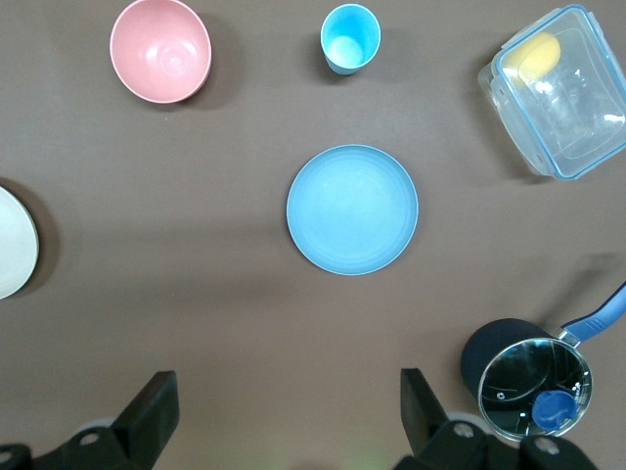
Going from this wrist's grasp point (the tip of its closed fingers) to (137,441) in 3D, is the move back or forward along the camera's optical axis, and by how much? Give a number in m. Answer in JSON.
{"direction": "back", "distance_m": 0.048}

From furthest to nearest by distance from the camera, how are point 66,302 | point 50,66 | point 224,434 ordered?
point 224,434
point 66,302
point 50,66

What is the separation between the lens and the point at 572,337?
0.554 m

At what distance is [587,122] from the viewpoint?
0.516m

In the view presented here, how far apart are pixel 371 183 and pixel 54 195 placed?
0.494 metres

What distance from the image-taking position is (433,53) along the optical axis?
0.553 metres

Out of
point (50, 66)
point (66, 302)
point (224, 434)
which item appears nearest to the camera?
point (50, 66)

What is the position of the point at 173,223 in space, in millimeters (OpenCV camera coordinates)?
(-223, -20, 596)

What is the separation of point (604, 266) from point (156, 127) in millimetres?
743

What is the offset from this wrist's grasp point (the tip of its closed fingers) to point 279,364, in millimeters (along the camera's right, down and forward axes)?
(-50, 156, 474)

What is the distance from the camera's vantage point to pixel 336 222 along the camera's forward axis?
59.2 centimetres

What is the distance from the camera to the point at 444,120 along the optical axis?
57.0 centimetres

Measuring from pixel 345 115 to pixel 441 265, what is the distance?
282 millimetres

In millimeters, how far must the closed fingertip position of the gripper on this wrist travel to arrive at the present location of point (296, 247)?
443

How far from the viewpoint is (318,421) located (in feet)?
2.155

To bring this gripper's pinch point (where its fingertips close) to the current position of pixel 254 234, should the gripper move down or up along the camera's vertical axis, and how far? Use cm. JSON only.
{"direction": "up", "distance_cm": 6.3}

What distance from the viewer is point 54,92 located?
559 mm

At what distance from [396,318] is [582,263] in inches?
12.36

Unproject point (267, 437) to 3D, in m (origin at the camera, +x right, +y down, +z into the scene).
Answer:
(-0.084, 0.352, 0.661)

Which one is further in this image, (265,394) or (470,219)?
(265,394)

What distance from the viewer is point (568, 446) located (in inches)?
3.70

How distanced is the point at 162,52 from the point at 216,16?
0.308 feet

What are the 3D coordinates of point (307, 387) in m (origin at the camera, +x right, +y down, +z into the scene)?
(-0.013, 0.257, 0.645)

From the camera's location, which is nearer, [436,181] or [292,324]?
[436,181]

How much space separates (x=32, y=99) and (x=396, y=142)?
550 mm

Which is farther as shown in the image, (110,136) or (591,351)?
(591,351)

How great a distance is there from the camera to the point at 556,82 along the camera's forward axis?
50.5 centimetres
